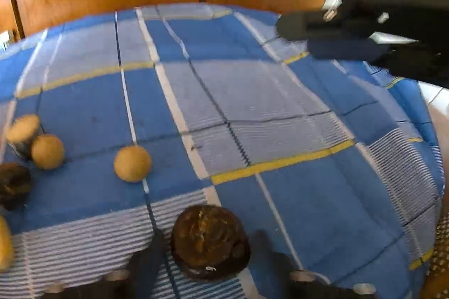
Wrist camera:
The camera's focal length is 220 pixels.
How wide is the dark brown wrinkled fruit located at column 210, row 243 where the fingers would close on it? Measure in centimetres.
~4.1 cm

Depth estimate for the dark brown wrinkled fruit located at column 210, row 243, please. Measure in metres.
~0.104 m

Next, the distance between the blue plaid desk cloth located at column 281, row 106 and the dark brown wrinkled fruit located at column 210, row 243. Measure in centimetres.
~16.8 cm

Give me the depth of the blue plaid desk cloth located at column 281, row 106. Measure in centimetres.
~21.1 cm

